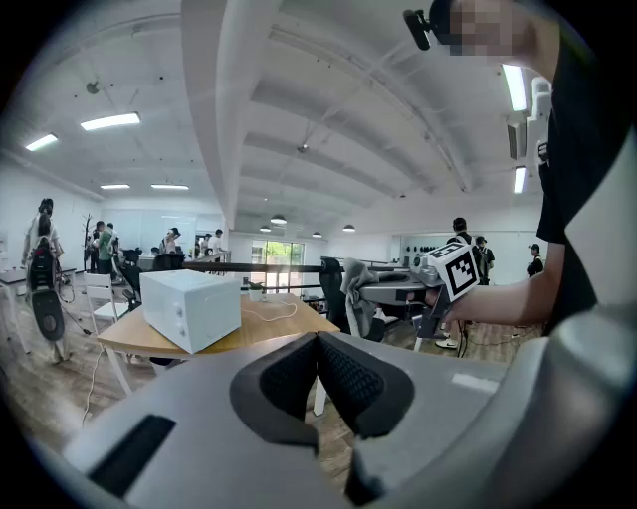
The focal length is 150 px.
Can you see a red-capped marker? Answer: No
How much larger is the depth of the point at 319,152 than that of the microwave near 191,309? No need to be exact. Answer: Approximately 10 feet
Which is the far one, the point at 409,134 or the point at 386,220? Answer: The point at 386,220
